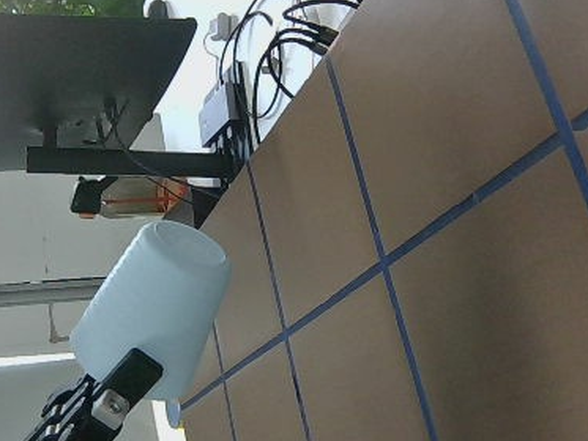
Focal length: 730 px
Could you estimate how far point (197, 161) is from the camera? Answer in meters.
I'd estimate 1.182 meters.
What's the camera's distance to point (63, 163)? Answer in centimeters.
Close to 110.8 centimeters.
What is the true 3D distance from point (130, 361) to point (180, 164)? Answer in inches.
30.5 inches
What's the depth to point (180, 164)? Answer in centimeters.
I'd say 117.4 centimeters.
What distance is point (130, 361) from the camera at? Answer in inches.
Roughly 16.7 inches from the viewpoint.
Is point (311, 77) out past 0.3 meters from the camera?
Yes
